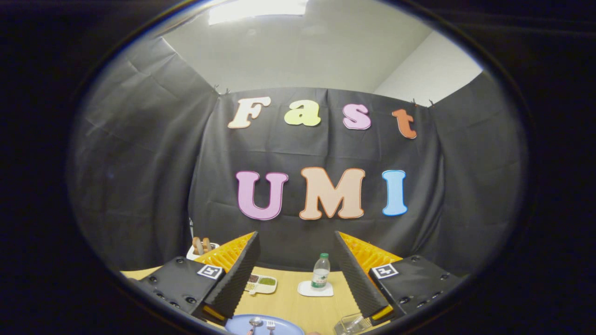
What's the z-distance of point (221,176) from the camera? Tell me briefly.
Maybe 84.5 cm.
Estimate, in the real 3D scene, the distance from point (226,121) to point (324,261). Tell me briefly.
115.2 cm or so.
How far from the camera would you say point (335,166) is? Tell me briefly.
Depth: 82.6 cm.
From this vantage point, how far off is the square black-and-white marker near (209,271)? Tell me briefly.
I'd say 5.6 cm.
